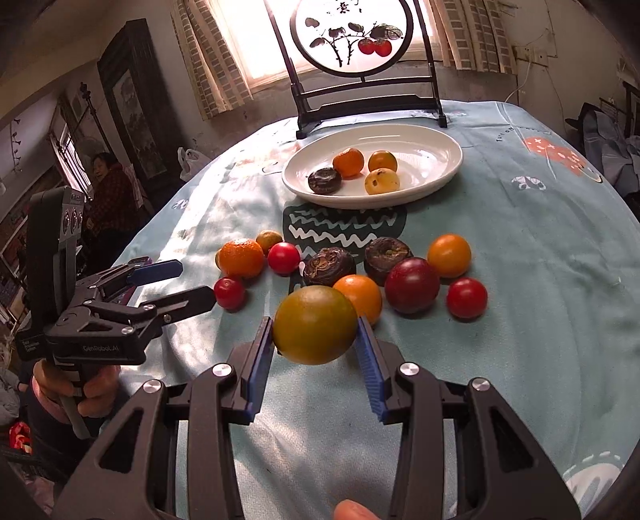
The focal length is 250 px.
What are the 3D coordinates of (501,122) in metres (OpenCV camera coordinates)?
(0.408, -0.306, 0.362)

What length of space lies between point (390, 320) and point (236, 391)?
0.428 feet

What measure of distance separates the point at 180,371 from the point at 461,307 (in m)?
0.235

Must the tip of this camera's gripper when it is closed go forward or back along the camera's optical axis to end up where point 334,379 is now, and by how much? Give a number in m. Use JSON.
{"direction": "forward", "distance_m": 0.021}

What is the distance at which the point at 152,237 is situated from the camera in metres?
0.399

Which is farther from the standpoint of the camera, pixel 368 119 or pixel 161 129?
pixel 161 129

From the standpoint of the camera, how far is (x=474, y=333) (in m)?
0.141

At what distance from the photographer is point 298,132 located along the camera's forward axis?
55.2cm

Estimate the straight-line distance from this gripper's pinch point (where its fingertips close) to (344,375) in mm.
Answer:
48

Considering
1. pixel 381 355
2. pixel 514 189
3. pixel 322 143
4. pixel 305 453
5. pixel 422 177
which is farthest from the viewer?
pixel 322 143

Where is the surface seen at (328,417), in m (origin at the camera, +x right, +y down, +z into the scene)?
(0.007, 0.098, 0.132)

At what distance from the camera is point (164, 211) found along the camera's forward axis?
46.3 cm

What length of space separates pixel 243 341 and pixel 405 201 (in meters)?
0.206

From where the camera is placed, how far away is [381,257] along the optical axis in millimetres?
193

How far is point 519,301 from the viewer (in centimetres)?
13.9

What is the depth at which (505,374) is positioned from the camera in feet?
0.358

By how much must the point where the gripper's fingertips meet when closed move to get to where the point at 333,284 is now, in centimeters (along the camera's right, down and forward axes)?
(1.2, -1.8, 6.1)

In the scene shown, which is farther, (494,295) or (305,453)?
(494,295)

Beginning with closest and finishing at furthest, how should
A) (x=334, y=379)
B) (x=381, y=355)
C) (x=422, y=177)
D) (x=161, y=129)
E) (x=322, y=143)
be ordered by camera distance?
(x=381, y=355) < (x=334, y=379) < (x=422, y=177) < (x=322, y=143) < (x=161, y=129)

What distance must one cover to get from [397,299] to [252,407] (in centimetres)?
12.2

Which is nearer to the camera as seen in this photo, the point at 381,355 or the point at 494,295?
the point at 381,355

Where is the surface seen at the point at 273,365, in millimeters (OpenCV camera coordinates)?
(-32, 78, 170)

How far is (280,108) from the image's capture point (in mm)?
1154

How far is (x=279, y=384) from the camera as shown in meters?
0.158

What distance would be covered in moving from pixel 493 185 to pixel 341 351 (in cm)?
28.2

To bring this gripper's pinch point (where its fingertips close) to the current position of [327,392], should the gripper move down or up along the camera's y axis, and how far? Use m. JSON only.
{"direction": "down", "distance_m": 0.050}

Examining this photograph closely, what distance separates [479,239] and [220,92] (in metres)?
1.364
